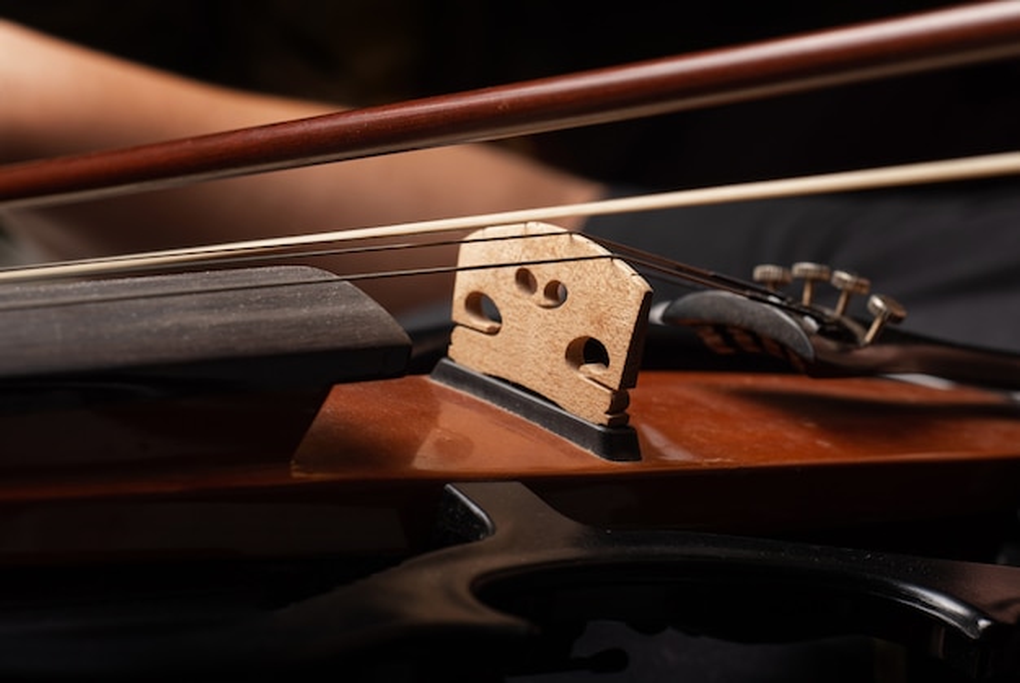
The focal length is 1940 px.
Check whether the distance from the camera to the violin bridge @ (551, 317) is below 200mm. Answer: nope
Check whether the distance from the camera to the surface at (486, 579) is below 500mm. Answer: yep
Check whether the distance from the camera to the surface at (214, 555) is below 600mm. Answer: yep
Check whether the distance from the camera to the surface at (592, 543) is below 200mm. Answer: nope
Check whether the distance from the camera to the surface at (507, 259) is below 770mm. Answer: yep
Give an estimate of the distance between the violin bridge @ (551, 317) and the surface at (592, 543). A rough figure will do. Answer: 5cm
